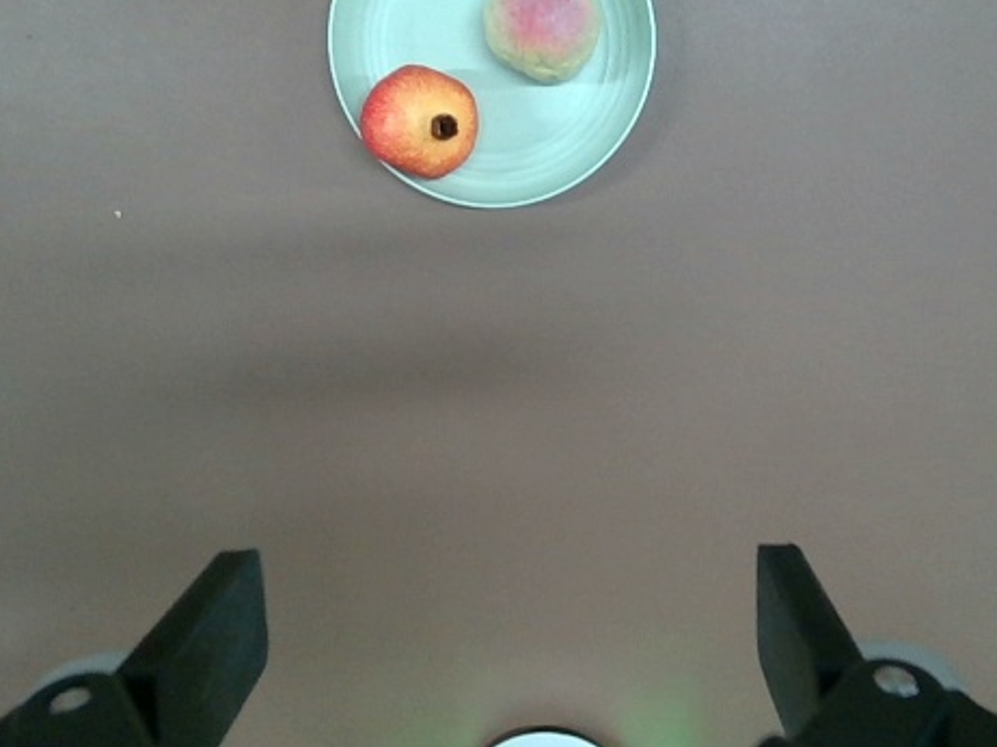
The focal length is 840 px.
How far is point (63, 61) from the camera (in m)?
0.607
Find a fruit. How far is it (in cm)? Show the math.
Position in the image: (419, 117)
Edges: (369, 95), (473, 147)
Size in pixels = √((473 - 369)² + (147 - 95)²) = 116 px
Actual size ≈ 7.4 cm
Distance from the camera = focal length × actual size / size in pixels = 840 × 7.4 / 116 = 53.6 cm
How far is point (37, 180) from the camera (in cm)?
62.6
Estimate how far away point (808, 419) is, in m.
0.638
